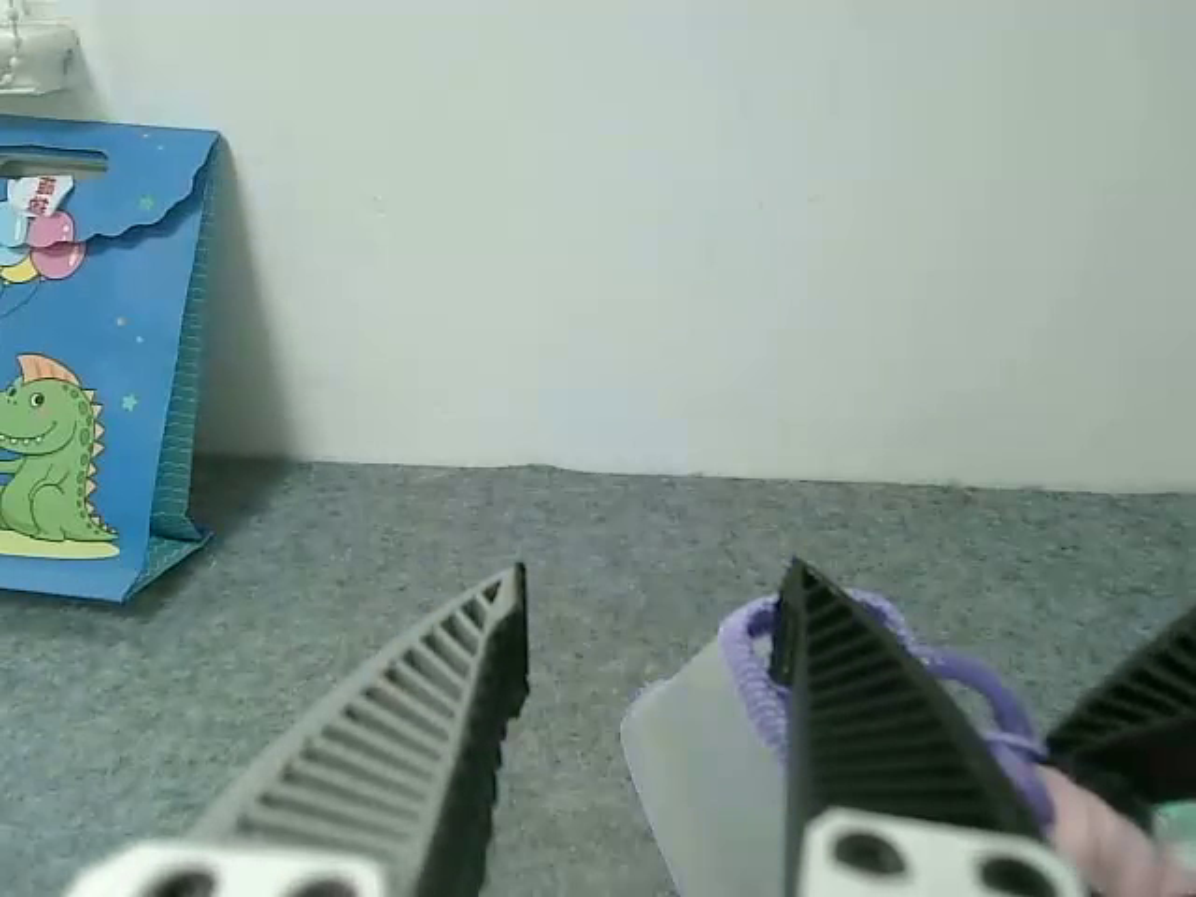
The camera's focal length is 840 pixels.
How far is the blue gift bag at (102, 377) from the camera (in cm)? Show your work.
Actual size ≈ 25.5 cm
Edges: (96, 598), (110, 123)
Size in the image = sqrt((110 - 96)^2 + (598 - 123)^2) = 475 px
Distance = focal length * actual size / size in the image = 840 * 25.5 / 475 = 45.1 cm
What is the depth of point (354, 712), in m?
0.10
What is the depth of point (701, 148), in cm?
45.6
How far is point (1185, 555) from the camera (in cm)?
47.5
